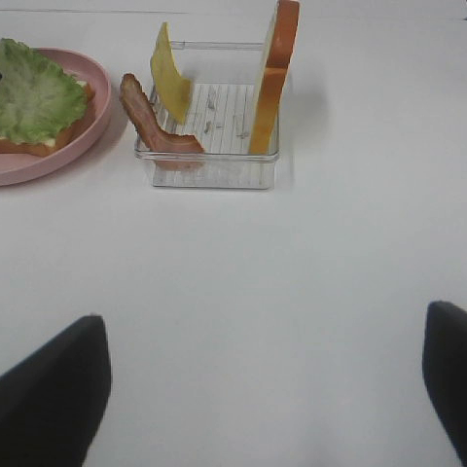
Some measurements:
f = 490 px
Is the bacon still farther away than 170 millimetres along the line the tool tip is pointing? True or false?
True

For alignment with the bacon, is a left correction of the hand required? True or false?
True

